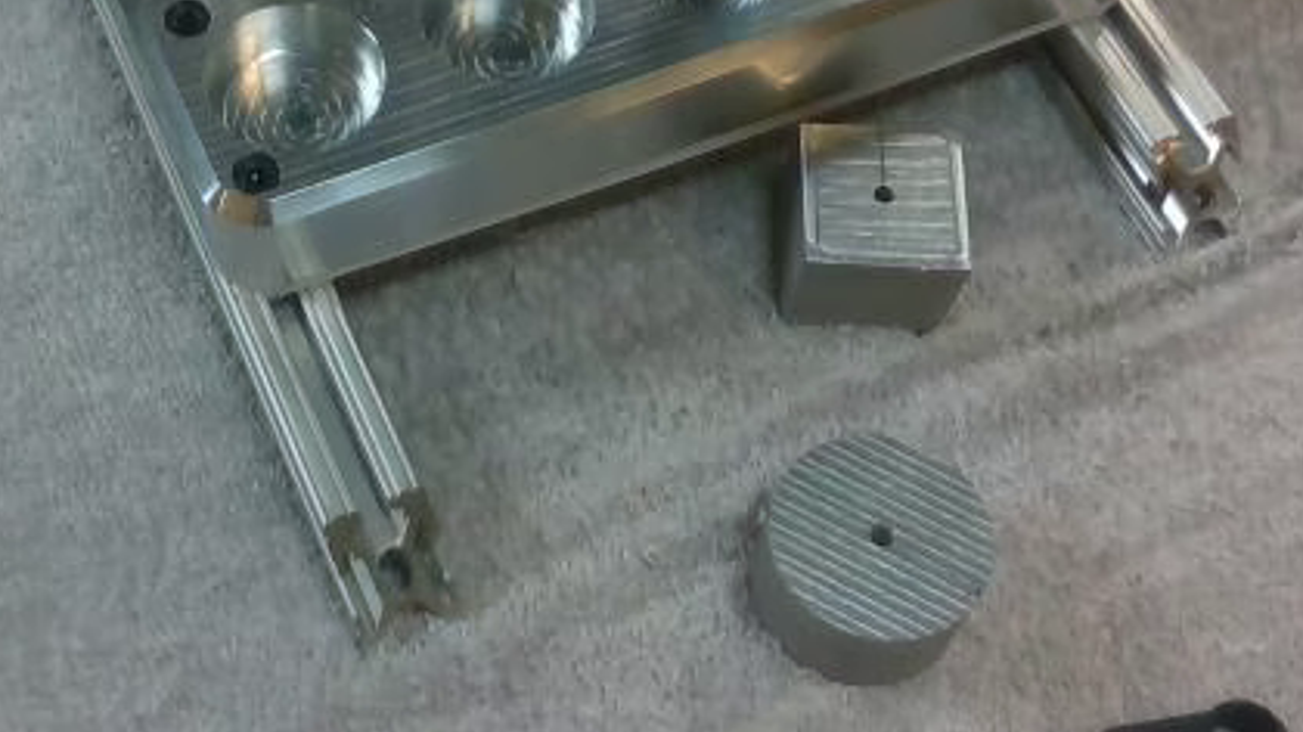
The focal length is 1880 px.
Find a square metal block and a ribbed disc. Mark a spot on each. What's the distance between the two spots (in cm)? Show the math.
Square metal block: at (873, 227), depth: about 44.3 cm
Ribbed disc: at (873, 553), depth: about 40.7 cm
Offset in the image plane: about 7.4 cm
Depth offset = 44.3 - 40.7 = 3.6 cm
Distance = sqrt(offset in the image plane^2 + depth offset^2) = sqrt(7.4^2 + 3.6^2) = 8.2 cm
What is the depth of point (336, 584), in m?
0.43
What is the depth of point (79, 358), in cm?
45.5
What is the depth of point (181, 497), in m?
0.44
